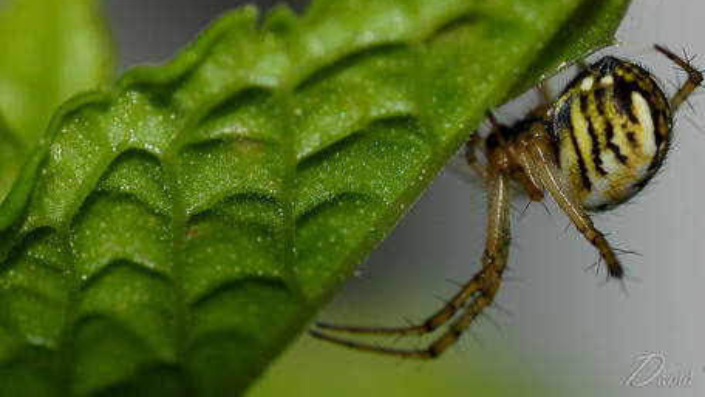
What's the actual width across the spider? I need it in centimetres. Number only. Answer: 0.6
